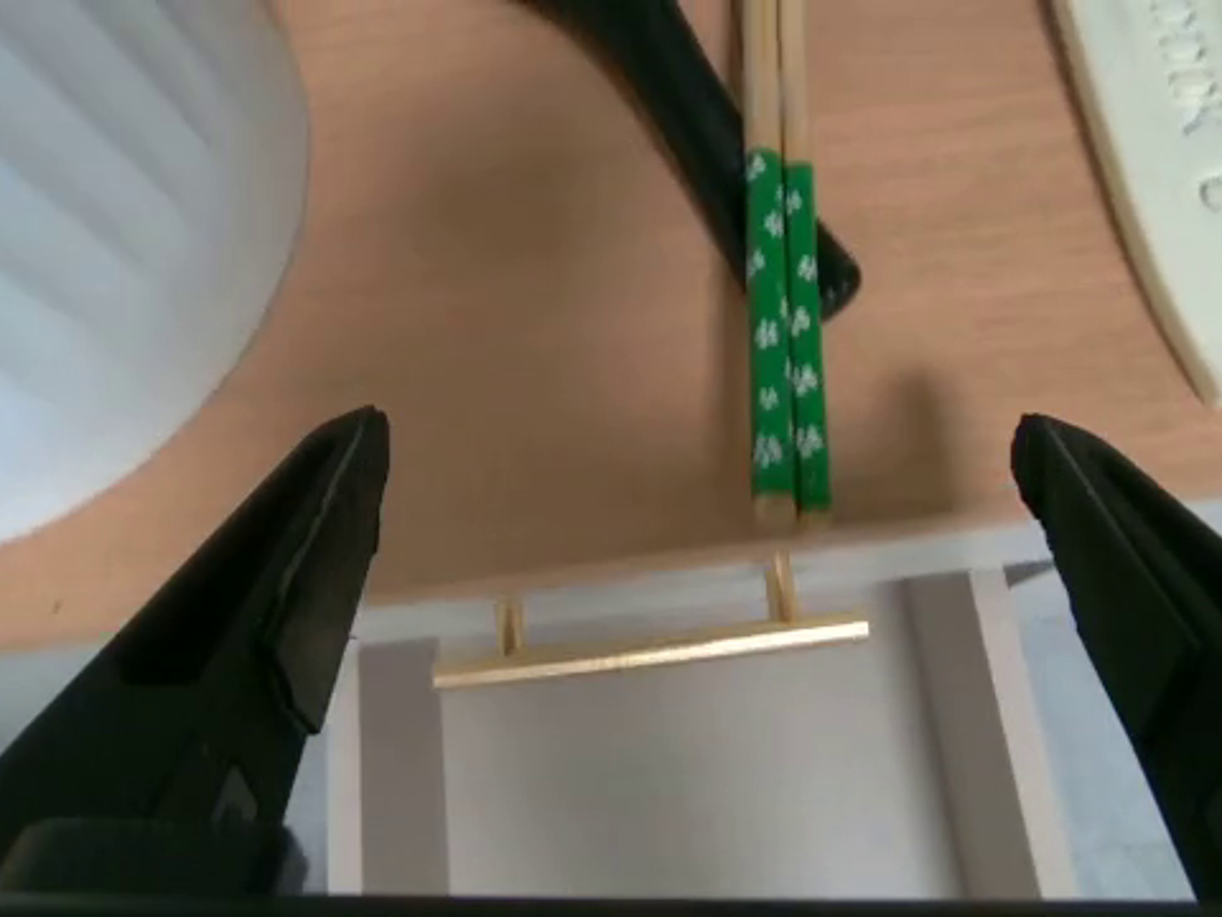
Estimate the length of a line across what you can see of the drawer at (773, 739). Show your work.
Physical span ≈ 35.5 cm
Opposite edges: (329, 748), (1039, 734)
Span in the image = √((1039 − 329)² + (748 − 734)²) = 710 px
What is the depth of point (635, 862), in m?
0.53
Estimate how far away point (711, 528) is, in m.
0.17
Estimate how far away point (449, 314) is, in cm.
19.1
